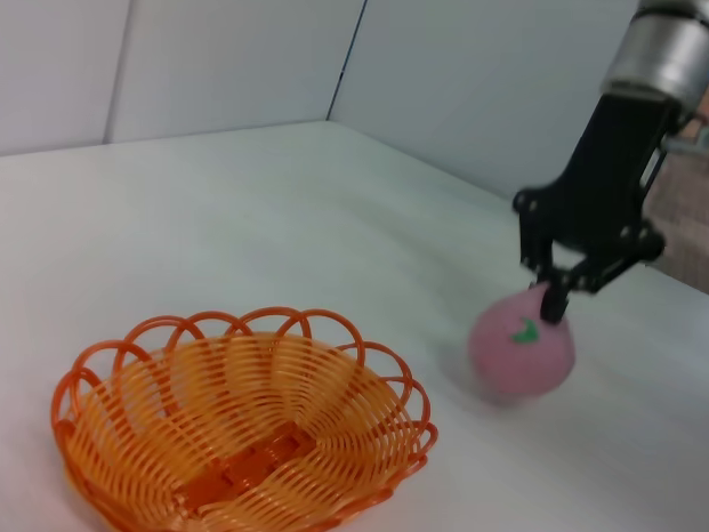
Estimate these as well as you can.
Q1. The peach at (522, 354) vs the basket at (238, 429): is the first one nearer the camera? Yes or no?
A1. no

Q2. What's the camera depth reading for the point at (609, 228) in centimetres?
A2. Approximately 37.0 cm.

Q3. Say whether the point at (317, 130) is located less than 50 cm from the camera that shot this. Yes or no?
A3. no

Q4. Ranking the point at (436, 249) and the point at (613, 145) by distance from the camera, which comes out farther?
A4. Looks like the point at (436, 249).

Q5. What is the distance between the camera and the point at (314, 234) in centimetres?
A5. Maybe 55.1 cm.

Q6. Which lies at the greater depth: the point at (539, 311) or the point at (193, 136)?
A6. I'd go with the point at (193, 136).

